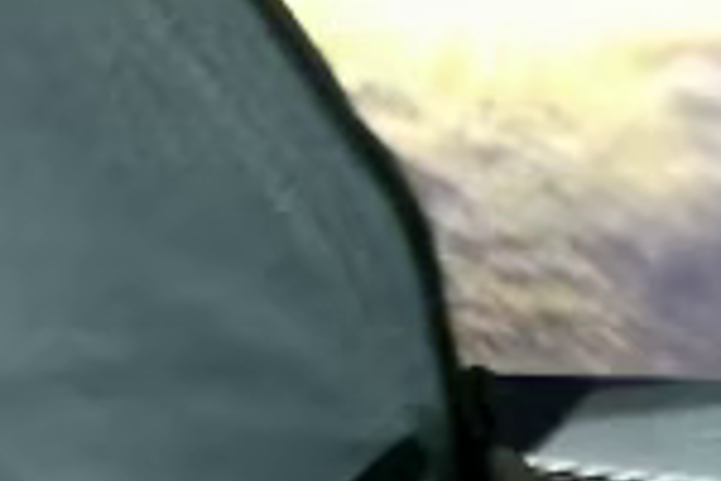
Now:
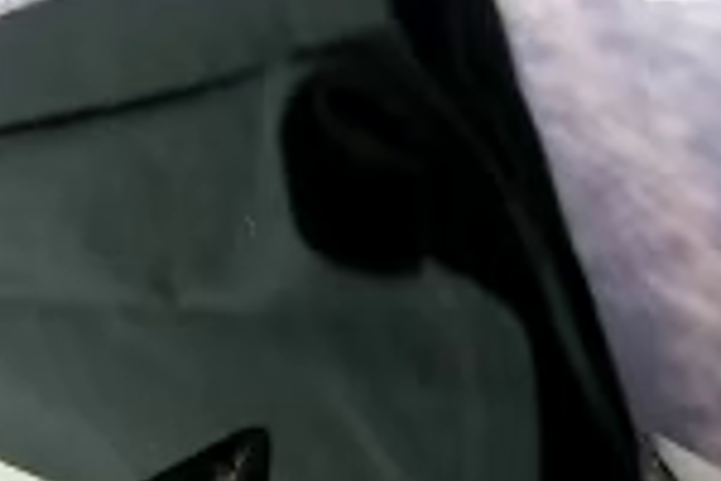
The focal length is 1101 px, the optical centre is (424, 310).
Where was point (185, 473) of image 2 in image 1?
on the gripper
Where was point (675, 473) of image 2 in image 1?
on the gripper
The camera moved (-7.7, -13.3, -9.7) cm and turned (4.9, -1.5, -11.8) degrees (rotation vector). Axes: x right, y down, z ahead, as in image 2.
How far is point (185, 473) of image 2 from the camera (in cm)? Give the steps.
In image 1: it moves with the camera, so can't triangulate
Depth by eye ≈ 14.3 cm
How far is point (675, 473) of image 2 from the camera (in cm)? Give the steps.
In image 1: it moves with the camera, so can't triangulate
Depth by eye ≈ 14.9 cm
